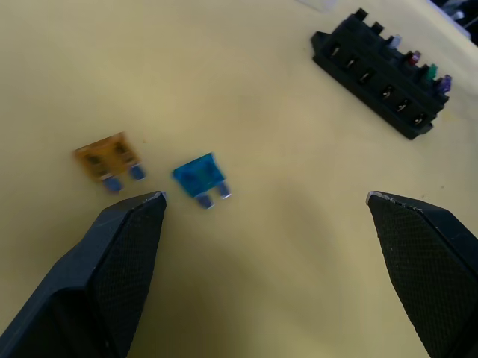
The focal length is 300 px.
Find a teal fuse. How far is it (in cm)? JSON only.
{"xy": [200, 176], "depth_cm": 11.0}
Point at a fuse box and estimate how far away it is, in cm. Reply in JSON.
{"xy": [381, 71], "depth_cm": 19.9}
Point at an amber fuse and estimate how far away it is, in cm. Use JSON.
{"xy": [109, 159], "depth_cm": 9.9}
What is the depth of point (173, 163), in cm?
11.1
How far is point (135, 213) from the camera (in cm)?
7.5
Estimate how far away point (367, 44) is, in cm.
19.3
